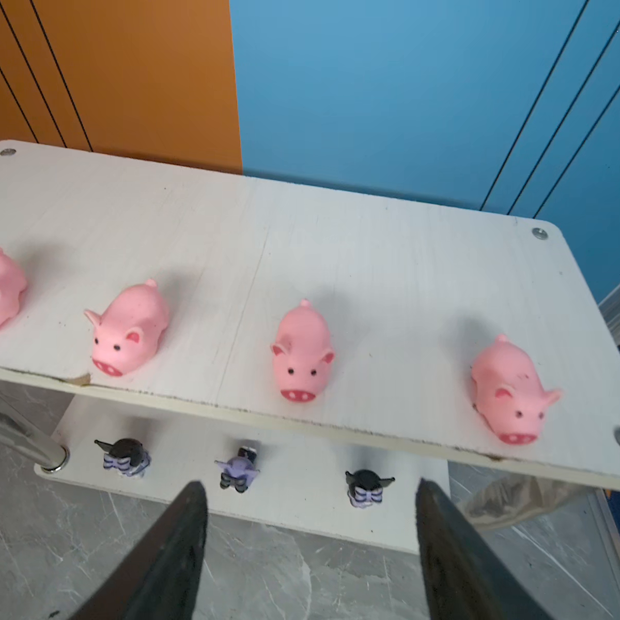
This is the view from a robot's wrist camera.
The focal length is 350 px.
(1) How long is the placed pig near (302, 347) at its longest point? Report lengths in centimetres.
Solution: 4
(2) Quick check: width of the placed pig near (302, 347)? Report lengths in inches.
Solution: 1
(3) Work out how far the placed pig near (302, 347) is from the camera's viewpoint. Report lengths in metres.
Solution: 0.17
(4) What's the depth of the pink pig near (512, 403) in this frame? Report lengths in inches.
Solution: 6
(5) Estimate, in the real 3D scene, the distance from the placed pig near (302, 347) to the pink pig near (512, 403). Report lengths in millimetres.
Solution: 103
